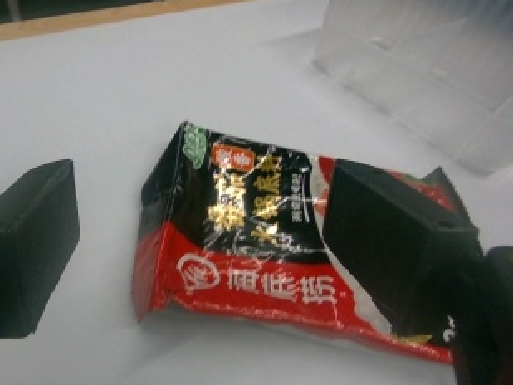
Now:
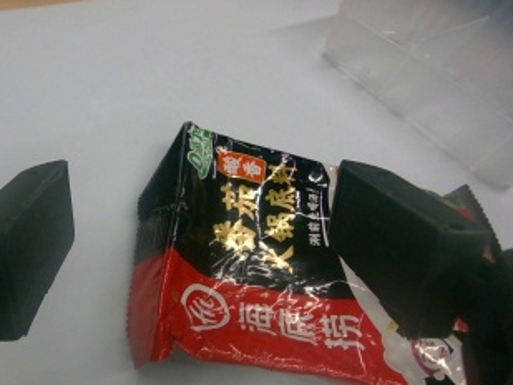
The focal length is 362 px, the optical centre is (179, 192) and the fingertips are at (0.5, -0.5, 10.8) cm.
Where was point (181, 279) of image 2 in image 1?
[176, 248]
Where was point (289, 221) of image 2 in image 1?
[274, 202]
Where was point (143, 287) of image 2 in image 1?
[144, 258]
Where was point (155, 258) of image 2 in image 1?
[154, 232]
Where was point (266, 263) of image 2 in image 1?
[253, 237]
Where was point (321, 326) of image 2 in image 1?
[300, 286]
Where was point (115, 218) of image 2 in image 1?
[121, 205]
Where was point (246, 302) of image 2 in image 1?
[234, 269]
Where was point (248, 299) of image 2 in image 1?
[236, 266]
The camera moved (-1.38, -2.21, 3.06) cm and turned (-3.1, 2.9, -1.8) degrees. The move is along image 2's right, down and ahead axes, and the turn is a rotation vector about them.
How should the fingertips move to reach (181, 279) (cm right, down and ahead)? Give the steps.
In image 1: (176, 248)
Lens distortion: small
Without the rotation = (176, 248) rotated by (3.1, -2.9, 1.8) degrees = (156, 228)
Parallax in y = 228 − 279 = -51 px
Pixels from centre = 228 − 192 = 36 px
Depth = (focal length × move down − pixels from centre × move ahead) ÷ parallax = (362 × (-2.21) − 36 × 3.06) ÷ (-51) = (-800.02 − 110.16) ÷ (-51) = -910.18 ÷ (-51) = 17.8 cm
Right of the camera = (x − centre x) × depth ÷ focal length = (181 − 179) × 17.8 ÷ 362 = 0.1 cm
Down from the camera = (y − centre y) × depth ÷ focal length = (279 − 192) × 17.8 ÷ 362 = 4.3 cm
Offset = (right, down, depth) − fingertips = (0.1, 4.3, 17.8) − (0.5, -0.5, 10.8) = (-0.4, 4.8, 7.0) cm
Would the fingertips close on that exact spot? no
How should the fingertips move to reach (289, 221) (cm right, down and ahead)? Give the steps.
In image 1: (274, 202)
Lens distortion: small
Without the rotation = (274, 202) rotated by (3.1, -2.9, 1.8) degrees = (255, 185)
Parallax in y = 185 − 221 = -36 px
Pixels from centre = 185 − 192 = -7 px
Depth = (focal length × move down − pixels from centre × move ahead) ÷ parallax = (362 × (-2.21) − (-7) × 3.06) ÷ (-36) = (-800.02 − (-21.42)) ÷ (-36) = -778.6 ÷ (-36) = 21.6 cm
Right of the camera = (x − centre x) × depth ÷ focal length = (289 − 179) × 21.6 ÷ 362 = 6.6 cm
Down from the camera = (y − centre y) × depth ÷ focal length = (221 − 192) × 21.6 ÷ 362 = 1.7 cm
Offset = (right, down, depth) − fingertips = (6.6, 1.7, 21.6) − (0.5, -0.5, 10.8) = (6.1, 2.2, 10.8) cm
Would the fingertips close on that exact spot? no
